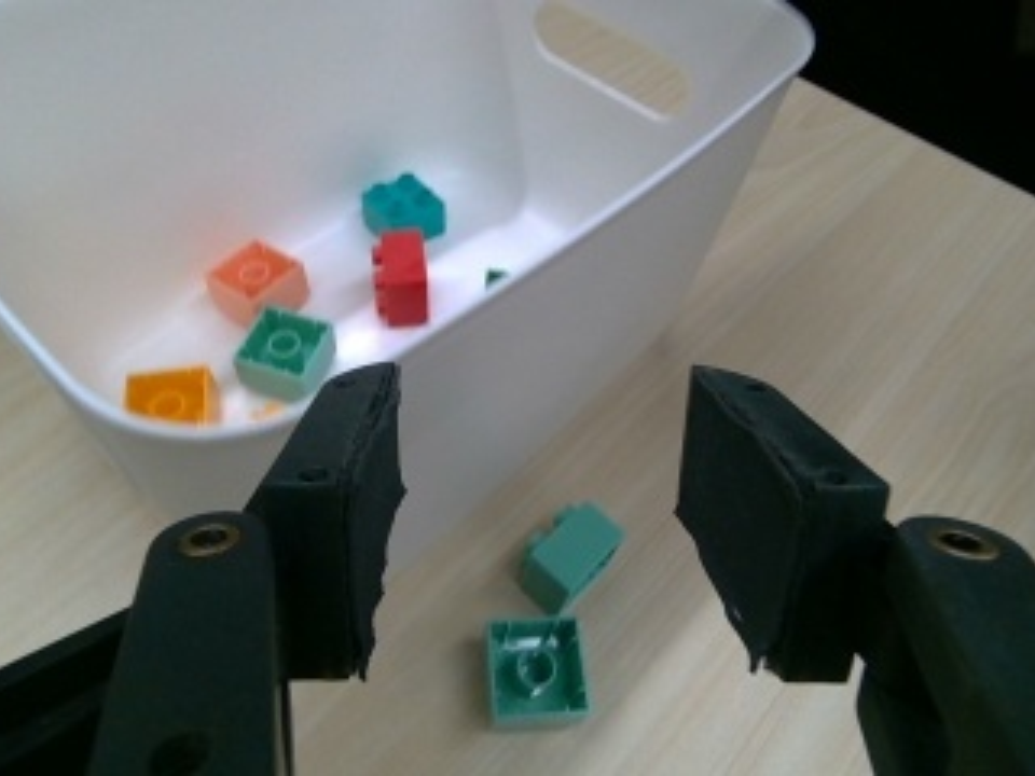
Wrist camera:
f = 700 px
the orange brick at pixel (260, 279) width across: 4 cm.
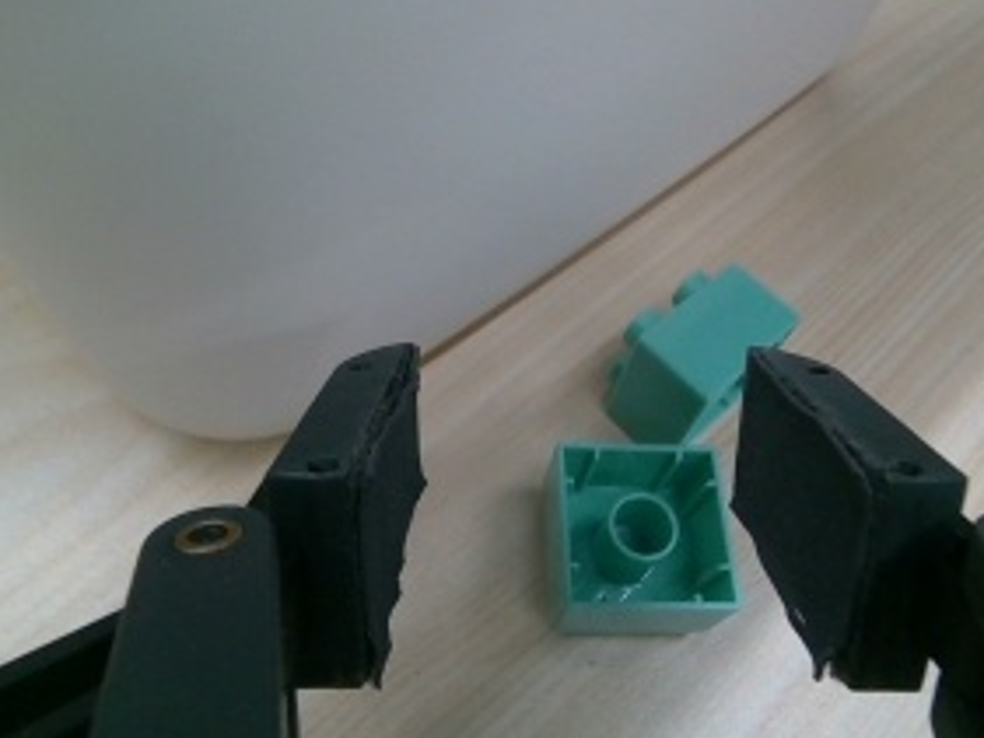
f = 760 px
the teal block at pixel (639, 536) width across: 3 cm.
